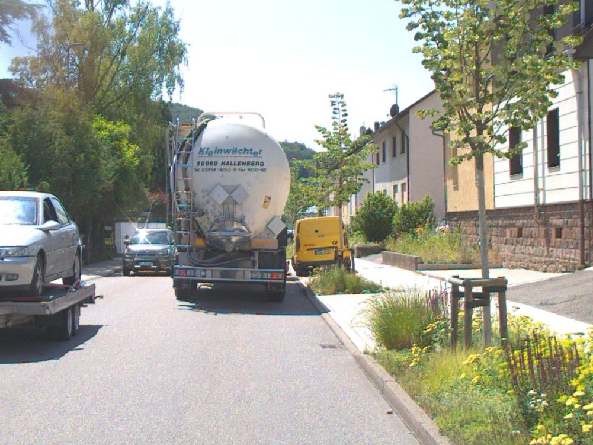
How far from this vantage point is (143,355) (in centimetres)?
1182

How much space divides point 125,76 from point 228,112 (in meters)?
32.9

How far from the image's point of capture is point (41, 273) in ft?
39.6

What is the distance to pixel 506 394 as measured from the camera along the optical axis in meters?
8.00

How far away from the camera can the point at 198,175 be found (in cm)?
1914

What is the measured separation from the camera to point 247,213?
19.2 meters

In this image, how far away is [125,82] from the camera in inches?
2026

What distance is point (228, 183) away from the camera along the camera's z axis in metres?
19.1

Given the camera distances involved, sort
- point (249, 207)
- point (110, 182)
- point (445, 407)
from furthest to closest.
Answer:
point (110, 182) > point (249, 207) > point (445, 407)

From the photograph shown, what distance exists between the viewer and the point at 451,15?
990 centimetres

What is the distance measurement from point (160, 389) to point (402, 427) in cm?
258

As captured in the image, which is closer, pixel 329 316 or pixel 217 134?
pixel 329 316

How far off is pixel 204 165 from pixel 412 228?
21353 mm

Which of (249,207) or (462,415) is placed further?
(249,207)

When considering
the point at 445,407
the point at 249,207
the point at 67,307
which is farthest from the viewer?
the point at 249,207

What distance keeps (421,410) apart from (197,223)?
11.9 m

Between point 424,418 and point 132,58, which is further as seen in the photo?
point 132,58

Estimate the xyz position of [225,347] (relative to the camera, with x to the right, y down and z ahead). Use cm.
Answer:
(-96, 161, 1289)

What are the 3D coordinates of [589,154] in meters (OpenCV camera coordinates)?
(6.82, -1.51, 23.26)

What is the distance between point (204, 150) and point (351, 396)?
10601mm

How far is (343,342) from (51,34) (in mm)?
44121

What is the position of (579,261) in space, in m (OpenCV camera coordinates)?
(6.90, 0.92, 24.22)

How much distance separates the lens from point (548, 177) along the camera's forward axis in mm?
26387
